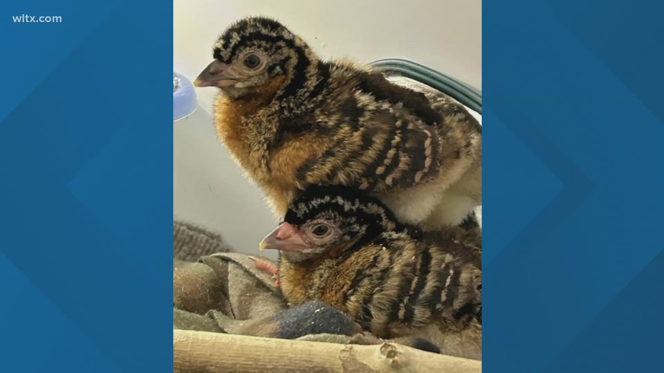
Prompt: How far should the jaws open to grab the bird chick at (x=340, y=128)?
Response: 8.5 cm

